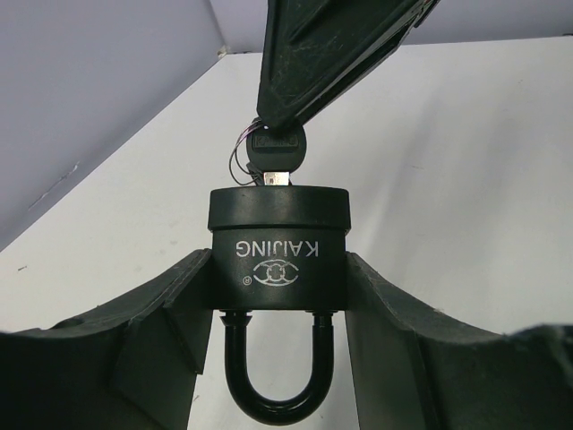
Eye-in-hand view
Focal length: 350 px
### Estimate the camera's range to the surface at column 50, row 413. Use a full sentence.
Relative to the camera, the surface at column 50, row 413 sits at a depth of 52 mm.

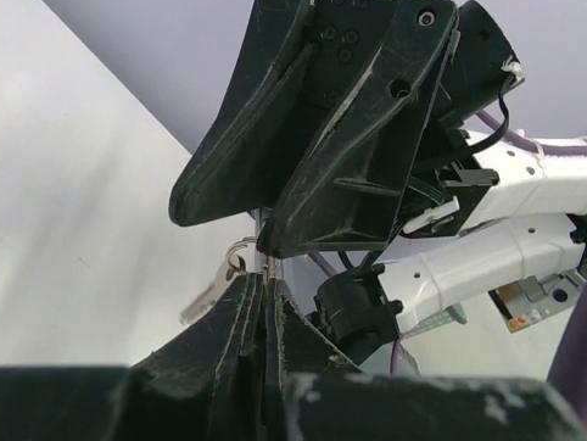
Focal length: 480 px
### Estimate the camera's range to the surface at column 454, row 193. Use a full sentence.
Relative to the camera, the surface at column 454, row 193 sits at a depth of 324 mm.

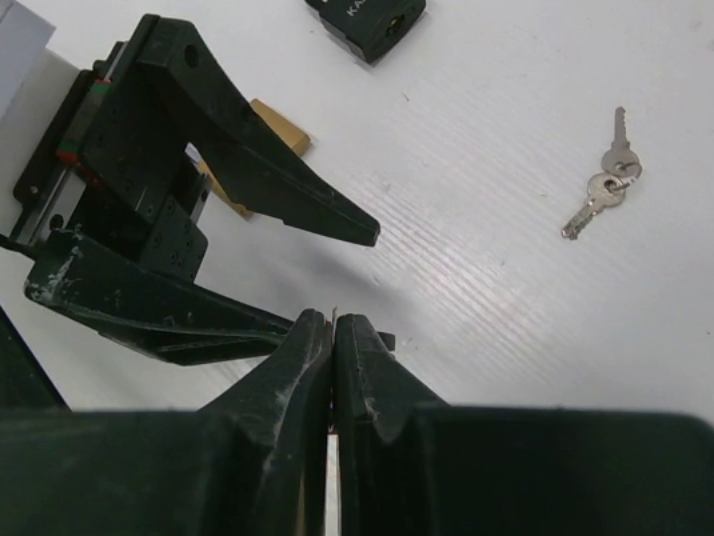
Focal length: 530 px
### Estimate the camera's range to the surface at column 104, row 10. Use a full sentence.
Relative to the camera, the surface at column 104, row 10 sits at a depth of 420 mm.

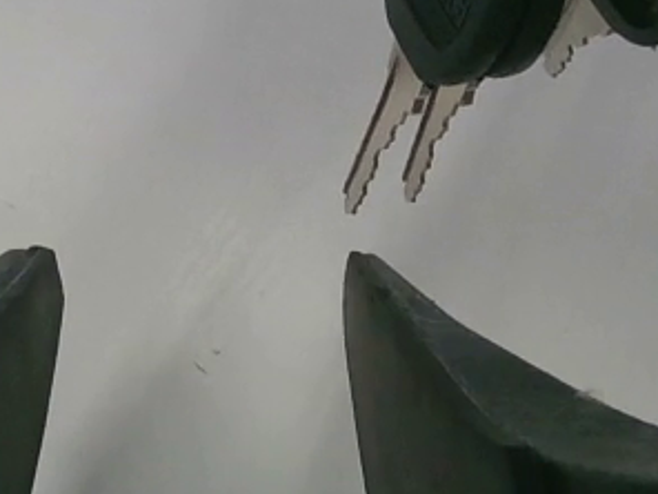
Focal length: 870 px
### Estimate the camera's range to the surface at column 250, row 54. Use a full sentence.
Relative to the camera, the surface at column 250, row 54 sits at a depth of 278 mm.

